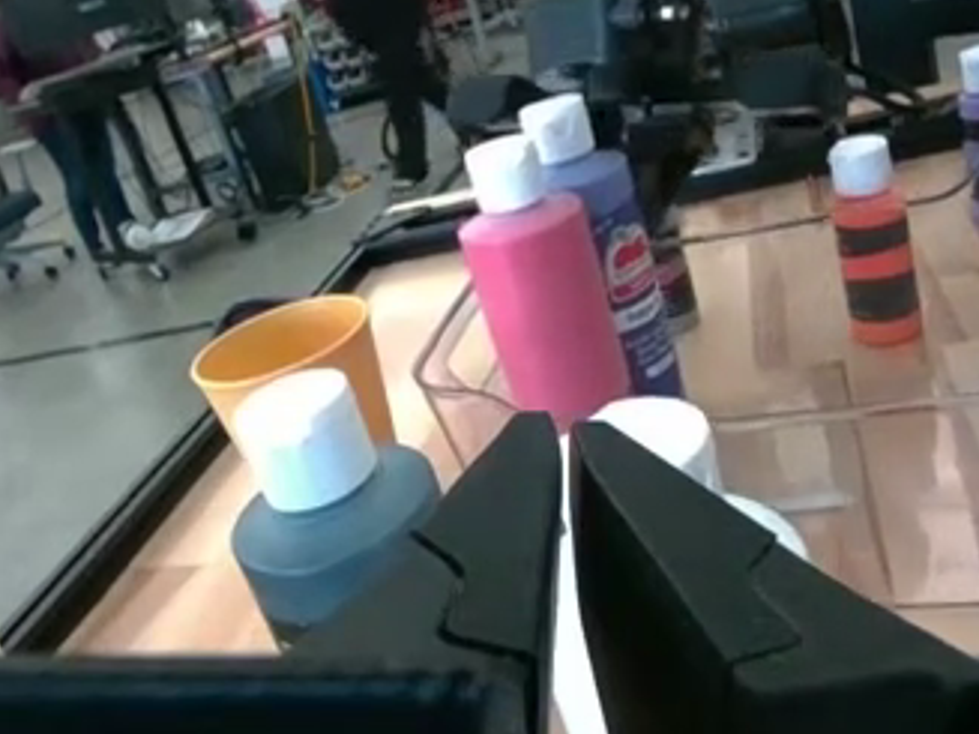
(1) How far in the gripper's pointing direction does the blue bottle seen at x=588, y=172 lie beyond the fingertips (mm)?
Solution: 282 millimeters
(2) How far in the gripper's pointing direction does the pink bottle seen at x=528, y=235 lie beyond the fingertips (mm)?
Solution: 232 millimeters
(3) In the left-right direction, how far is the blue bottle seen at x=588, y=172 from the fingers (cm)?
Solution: 3.5 centimeters right
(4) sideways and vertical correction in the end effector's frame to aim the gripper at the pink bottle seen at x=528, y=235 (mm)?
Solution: 9 millimeters right and 44 millimeters down
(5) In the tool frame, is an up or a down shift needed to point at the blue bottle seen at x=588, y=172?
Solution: down
